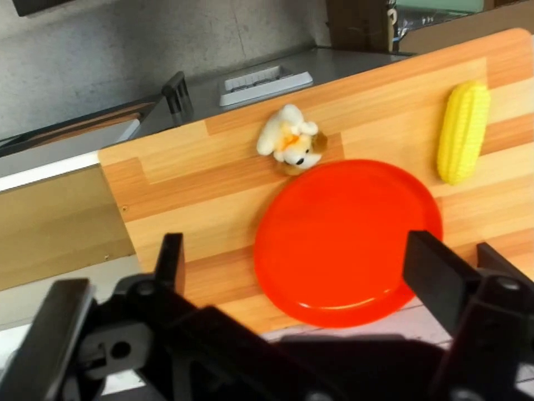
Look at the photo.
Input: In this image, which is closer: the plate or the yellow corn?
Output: The yellow corn
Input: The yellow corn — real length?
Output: Around 9.0 centimeters
